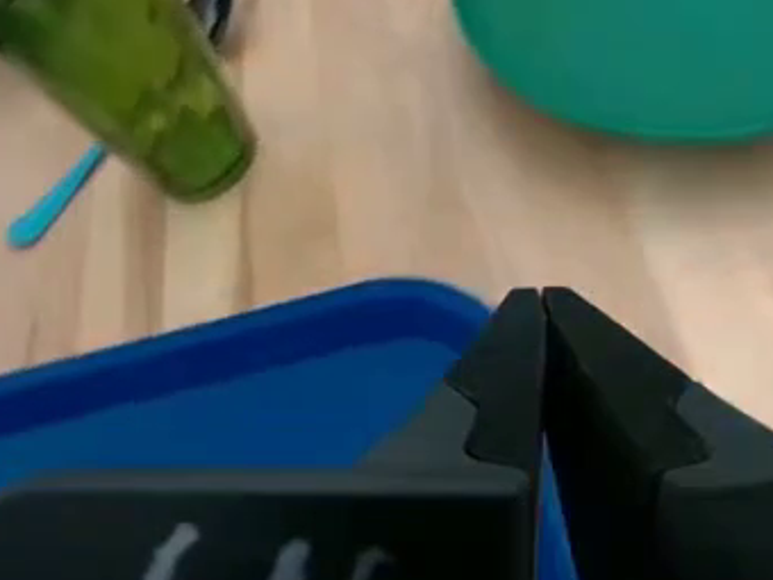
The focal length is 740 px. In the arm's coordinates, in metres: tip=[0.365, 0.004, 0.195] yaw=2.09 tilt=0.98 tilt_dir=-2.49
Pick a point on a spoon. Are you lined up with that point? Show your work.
Spoon: at (60, 199)
Where the gripper would land if it went straight down: (605, 544)
Gap right in the image ≈ -0.282 m
Gap up in the image ≈ 0.184 m
Image right, in the arm's axes = (cos(yaw), sin(yaw)) = (cos(2.09), sin(2.09)) = (-0.496, 0.868)
Image up, in the arm's axes = (-sin(yaw), cos(yaw)) = (-0.868, -0.496)
Move = gap right * image right + gap up * image up = -0.282 * (-0.496, 0.868) + 0.184 * (-0.868, -0.496) = (-0.020, -0.336) m
New position = tip + move = (0.365, 0.004) + (-0.020, -0.336) = (0.345, -0.332) m
Length of the move = sqrt((-0.020)^2 + (-0.336)^2) = 0.337 m
Lined up (within 0.02 m)? 0.337 >= 0.02, so no
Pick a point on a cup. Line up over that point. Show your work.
Cup: at (107, 37)
Where the gripper would land if it went straight down: (605, 544)
Gap right in the image ≈ -0.172 m
Gap up in the image ≈ 0.172 m
Image right, in the arm's axes = (cos(yaw), sin(yaw)) = (cos(2.09), sin(2.09)) = (-0.496, 0.868)
Image up, in the arm's axes = (-sin(yaw), cos(yaw)) = (-0.868, -0.496)
Move = gap right * image right + gap up * image up = -0.172 * (-0.496, 0.868) + 0.172 * (-0.868, -0.496) = (-0.064, -0.235) m
New position = tip + move = (0.365, 0.004) + (-0.064, -0.235) = (0.301, -0.231) m
Length of the move = sqrt((-0.064)^2 + (-0.235)^2) = 0.244 m
Lined up to begin with (within 0.02 m)? 0.244 >= 0.02, so no
